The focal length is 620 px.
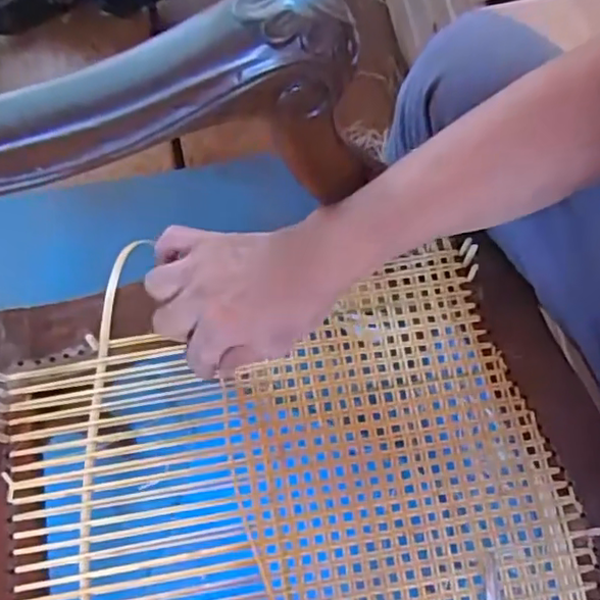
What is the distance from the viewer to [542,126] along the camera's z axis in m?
0.397

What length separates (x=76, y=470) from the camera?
1.580 feet

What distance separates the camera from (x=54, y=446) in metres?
0.489

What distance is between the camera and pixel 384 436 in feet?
1.602

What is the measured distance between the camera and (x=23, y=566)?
0.454m

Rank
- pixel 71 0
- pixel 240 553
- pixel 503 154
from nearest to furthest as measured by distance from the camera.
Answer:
pixel 503 154 < pixel 240 553 < pixel 71 0

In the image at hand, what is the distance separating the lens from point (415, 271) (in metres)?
0.545

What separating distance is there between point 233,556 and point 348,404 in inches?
5.86

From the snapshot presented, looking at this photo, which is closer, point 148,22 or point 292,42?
point 292,42

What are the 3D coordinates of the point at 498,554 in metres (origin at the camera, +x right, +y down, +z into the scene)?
(0.152, 0.195, 0.450)

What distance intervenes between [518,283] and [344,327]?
0.157 metres

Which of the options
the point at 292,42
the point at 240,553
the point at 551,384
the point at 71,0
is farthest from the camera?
the point at 71,0

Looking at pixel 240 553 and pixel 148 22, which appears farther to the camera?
pixel 148 22

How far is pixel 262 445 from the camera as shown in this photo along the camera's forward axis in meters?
0.486

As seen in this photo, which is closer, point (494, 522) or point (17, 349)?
point (494, 522)

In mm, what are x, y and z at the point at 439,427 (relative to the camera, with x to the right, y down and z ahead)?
(113, 104, 491)

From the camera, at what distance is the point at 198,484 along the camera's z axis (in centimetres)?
47.7

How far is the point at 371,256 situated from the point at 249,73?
5.95 inches

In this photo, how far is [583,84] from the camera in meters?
0.385

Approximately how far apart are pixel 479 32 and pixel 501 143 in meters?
0.125

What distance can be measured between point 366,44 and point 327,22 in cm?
90.7

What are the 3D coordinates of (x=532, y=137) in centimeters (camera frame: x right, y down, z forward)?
(14.7, -10.1, 40.0)

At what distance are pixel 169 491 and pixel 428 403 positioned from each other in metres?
0.218
